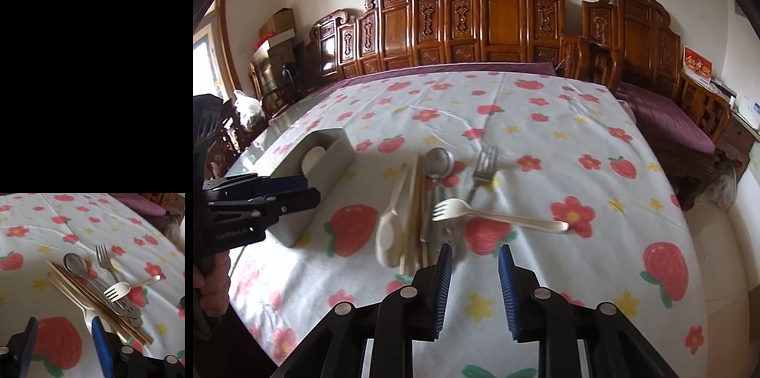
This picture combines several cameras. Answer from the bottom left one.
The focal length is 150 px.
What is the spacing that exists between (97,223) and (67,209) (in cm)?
11.4

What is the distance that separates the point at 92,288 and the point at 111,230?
0.219 meters

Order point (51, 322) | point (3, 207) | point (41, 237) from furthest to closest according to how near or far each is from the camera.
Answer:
point (3, 207)
point (41, 237)
point (51, 322)

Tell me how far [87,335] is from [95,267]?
136 millimetres

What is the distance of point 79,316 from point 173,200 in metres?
1.566

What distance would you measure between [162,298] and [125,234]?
20.9cm

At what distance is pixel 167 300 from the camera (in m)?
0.286

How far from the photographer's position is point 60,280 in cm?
25.5

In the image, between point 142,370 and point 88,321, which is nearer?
point 142,370

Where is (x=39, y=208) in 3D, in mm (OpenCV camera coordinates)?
(-158, -245, 420)

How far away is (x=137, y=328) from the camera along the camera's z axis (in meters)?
0.231

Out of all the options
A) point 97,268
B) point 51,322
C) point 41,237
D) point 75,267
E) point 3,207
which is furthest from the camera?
point 3,207

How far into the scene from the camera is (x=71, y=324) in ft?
0.691

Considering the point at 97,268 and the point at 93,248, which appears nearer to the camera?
the point at 97,268

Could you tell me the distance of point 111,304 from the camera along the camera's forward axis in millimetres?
245

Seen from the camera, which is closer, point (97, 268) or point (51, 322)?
point (51, 322)

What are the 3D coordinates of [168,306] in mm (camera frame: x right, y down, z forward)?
(151, 41, 275)

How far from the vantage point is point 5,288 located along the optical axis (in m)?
0.218

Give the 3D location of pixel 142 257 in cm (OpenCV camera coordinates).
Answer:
(12.4, -6.7, 35.8)

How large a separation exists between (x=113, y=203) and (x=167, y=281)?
41.7 centimetres

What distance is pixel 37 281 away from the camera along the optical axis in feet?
0.794

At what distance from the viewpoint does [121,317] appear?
0.235 metres

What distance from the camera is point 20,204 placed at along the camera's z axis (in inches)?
16.58
